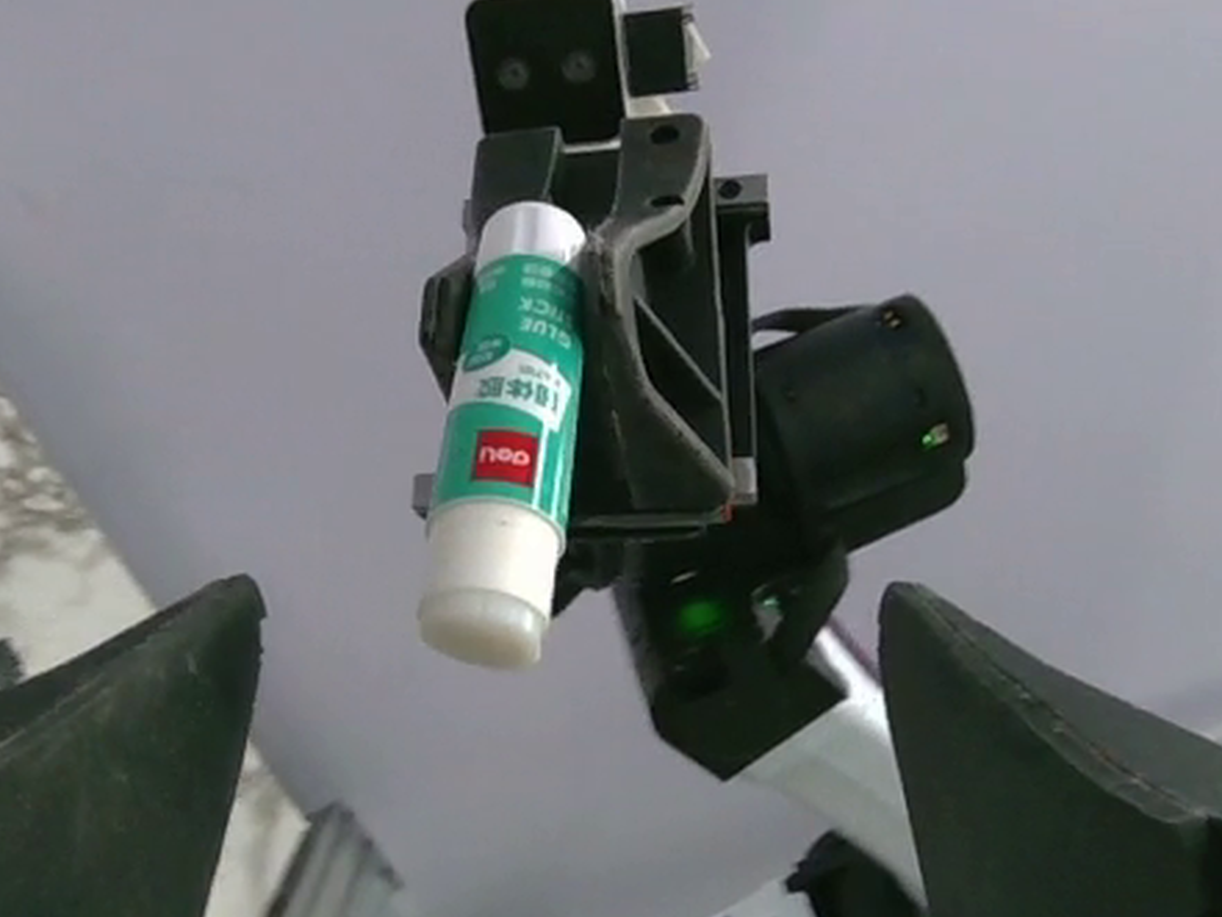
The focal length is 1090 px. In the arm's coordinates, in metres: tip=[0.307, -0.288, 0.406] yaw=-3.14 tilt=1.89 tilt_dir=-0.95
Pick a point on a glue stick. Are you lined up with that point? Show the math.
Glue stick: pixel (502, 488)
Spot straight below the gripper: left of the picture
Gap right in the picture ≈ -0.018 m (as if seen from straight overhead; perspective puts the point's pixel right of the landing spot)
Gap up in the picture ≈ 0.002 m
Picture right, in the arm's axes = (cos(yaw), sin(yaw)) = (cos(-3.14), sin(-3.14)) = (-1.000, -0.002)
Picture up, in the arm's axes = (-sin(yaw), cos(yaw)) = (0.002, -1.000)
Move = gap right · picture right + gap up · picture up = -0.018 · (-1.000, -0.002) + 0.002 · (0.002, -1.000) = (0.018, -0.002) m
Goal = tip + move = (0.307, -0.288) + (0.018, -0.002) = (0.325, -0.290) m
Length of the move = √(0.018² + (-0.002)²) = 0.018 m
Lined up (within 0.02 m)? 0.018 < 0.02, so yes
